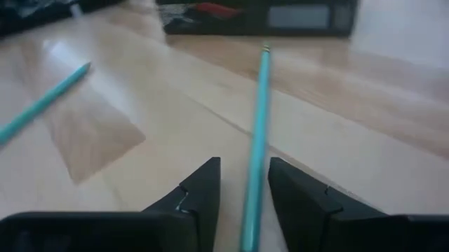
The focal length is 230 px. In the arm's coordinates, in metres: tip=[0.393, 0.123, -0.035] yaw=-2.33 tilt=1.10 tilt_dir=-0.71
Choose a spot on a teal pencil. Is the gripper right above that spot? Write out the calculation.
Teal pencil: at (255, 183)
Where the gripper would land: (247, 170)
Gap right in the picture ≈ 0.003 m
Gap up in the picture ≈ -0.007 m
Picture right, in the arm's axes = (cos(yaw), sin(yaw)) = (cos(-2.33), sin(-2.33)) = (-0.688, -0.725)
Picture up, in the arm's axes = (-sin(yaw), cos(yaw)) = (0.725, -0.688)
Move = gap right × picture right + gap up × picture up = 0.003 × (-0.688, -0.725) + (-0.007) × (0.725, -0.688) = (-0.007, 0.003) m
Goal = tip + move = (0.393, 0.123) + (-0.007, 0.003) = (0.386, 0.126) m
Length of the move = √((-0.007)² + 0.003²) = 0.008 m
Lined up (within 0.02 m)? 0.008 < 0.02, so yes
